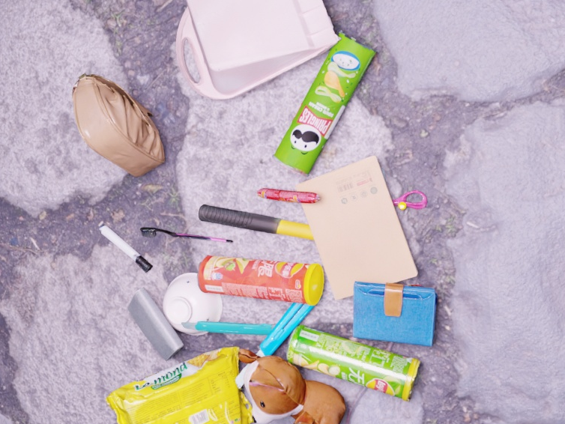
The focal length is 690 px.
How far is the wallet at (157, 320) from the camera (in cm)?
127.2
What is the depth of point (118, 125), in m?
1.14
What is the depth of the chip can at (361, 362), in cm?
115.8
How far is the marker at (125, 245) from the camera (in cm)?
131.1
